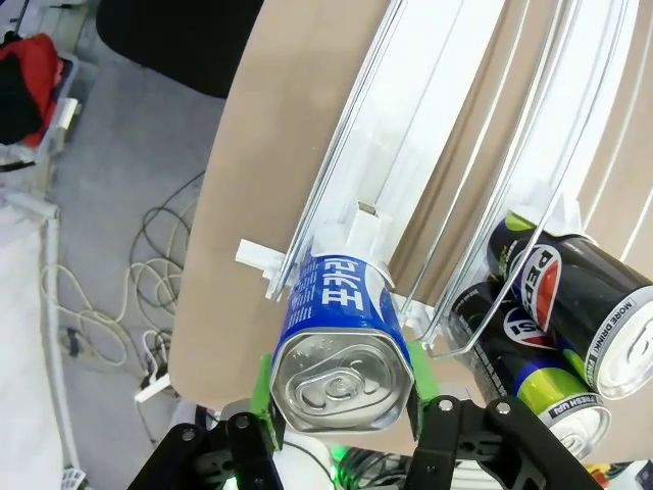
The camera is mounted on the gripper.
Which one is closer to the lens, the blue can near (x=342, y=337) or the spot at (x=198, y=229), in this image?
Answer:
the blue can near (x=342, y=337)
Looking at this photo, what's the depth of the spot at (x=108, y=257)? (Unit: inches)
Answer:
about 47.5 in
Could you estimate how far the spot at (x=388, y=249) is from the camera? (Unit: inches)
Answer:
about 9.9 in
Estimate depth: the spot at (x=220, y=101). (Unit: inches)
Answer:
about 41.1 in
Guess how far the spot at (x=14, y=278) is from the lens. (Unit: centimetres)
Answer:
about 103.4 cm
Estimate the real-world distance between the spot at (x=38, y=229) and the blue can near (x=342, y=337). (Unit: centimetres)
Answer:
about 154.5 cm
